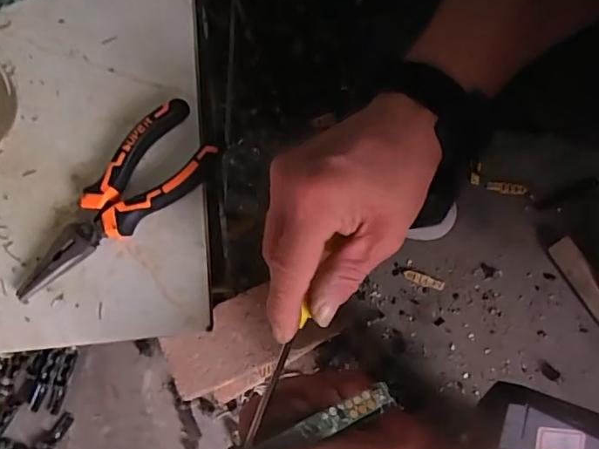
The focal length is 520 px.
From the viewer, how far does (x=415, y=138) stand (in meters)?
0.262

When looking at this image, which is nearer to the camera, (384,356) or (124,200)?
(124,200)

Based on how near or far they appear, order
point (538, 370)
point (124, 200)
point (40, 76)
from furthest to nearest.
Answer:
point (538, 370)
point (40, 76)
point (124, 200)

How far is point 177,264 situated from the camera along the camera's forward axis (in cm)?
34.7

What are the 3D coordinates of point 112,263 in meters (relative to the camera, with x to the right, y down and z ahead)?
(-0.120, 0.027, 0.351)

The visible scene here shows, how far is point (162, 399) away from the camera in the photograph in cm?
75.1

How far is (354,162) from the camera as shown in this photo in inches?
10.05

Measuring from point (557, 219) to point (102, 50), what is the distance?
616mm

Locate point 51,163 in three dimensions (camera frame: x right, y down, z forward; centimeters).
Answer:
(-16.5, -3.9, 37.4)

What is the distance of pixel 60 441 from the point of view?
745mm

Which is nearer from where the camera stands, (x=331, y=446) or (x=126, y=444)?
(x=331, y=446)

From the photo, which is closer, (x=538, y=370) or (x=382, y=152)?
(x=382, y=152)

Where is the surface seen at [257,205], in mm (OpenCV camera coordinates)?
(-60, -27, 803)

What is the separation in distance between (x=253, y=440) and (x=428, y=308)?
0.515 metres

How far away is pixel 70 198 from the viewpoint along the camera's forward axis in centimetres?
36.6

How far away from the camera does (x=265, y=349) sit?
67.1cm

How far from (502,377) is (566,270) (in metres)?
0.174

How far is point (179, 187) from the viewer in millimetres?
347

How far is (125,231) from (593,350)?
63.4 centimetres

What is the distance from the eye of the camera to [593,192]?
0.712m

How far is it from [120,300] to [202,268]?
0.181 ft

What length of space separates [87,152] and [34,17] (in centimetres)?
11.0

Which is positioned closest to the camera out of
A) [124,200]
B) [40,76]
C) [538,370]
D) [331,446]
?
[331,446]
